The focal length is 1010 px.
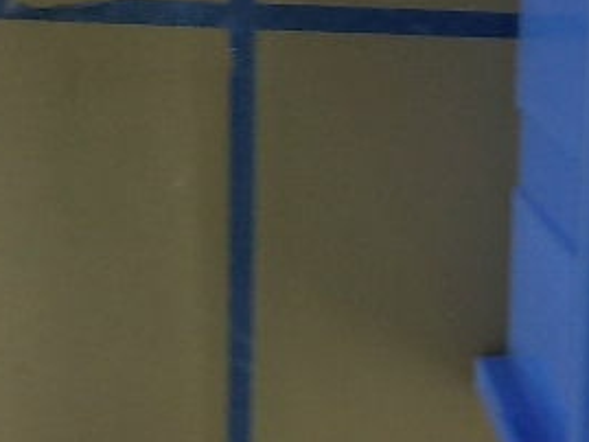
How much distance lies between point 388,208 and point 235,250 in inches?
2.45

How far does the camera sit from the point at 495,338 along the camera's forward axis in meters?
0.414

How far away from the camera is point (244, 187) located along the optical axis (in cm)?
39.5

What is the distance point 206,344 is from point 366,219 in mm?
81

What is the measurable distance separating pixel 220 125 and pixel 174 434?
0.130 metres

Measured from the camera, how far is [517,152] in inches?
15.37

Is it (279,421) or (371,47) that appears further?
(279,421)

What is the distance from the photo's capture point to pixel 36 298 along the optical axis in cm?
40.9

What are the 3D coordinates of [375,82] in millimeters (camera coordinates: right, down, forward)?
(31, -53, 383)

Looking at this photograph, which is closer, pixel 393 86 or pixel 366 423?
pixel 393 86

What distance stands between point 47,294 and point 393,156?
14.4 centimetres

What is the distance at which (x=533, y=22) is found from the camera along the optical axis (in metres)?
0.358

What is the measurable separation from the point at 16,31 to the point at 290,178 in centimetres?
11.4

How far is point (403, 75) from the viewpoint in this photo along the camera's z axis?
0.382 metres

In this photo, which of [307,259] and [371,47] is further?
[307,259]

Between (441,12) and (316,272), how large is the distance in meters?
0.114

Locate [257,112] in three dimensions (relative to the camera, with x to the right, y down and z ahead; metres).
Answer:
(-0.014, -0.041, 0.386)

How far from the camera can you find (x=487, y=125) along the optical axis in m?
0.387

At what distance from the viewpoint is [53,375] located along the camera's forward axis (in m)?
0.418

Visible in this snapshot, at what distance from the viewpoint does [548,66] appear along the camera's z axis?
340mm

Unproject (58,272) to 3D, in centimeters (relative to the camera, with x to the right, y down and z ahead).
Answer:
(-9.1, 1.9, 40.6)
